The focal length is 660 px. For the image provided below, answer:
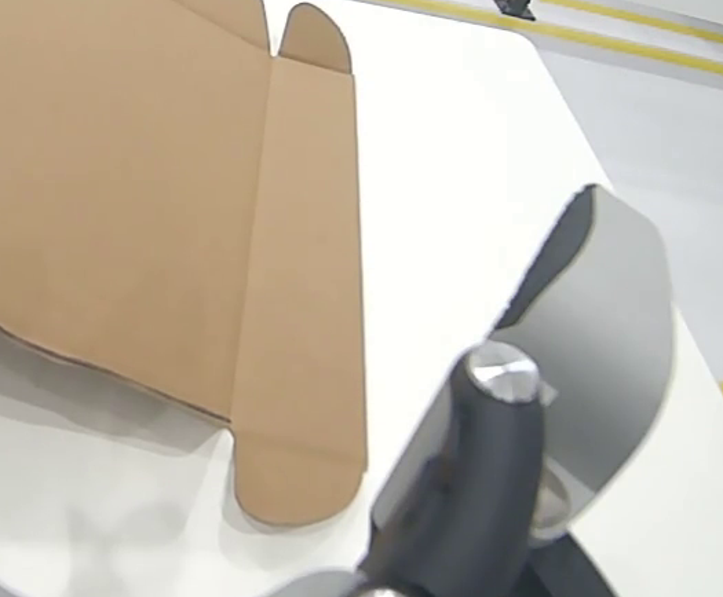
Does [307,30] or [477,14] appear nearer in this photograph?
[307,30]

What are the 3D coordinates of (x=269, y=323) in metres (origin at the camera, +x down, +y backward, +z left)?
(0.014, -0.342, 0.045)

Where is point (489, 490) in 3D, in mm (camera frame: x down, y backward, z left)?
(20, -82, -13)

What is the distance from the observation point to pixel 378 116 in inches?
19.54

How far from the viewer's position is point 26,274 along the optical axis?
0.843ft

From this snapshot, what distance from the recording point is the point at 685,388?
1.447ft

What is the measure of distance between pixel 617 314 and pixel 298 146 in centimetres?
35.6

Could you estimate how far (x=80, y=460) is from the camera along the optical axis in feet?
0.892

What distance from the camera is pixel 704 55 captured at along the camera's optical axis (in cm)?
286.7

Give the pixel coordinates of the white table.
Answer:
(460,120)

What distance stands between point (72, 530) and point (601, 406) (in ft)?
0.746

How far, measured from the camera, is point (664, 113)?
2439mm

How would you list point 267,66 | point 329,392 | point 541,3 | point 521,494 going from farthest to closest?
point 541,3 → point 267,66 → point 329,392 → point 521,494

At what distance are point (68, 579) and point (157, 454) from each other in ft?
0.203

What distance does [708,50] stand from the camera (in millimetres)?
2920

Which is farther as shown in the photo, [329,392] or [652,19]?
[652,19]

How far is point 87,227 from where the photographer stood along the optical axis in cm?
29.1

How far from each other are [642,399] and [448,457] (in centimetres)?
2.7
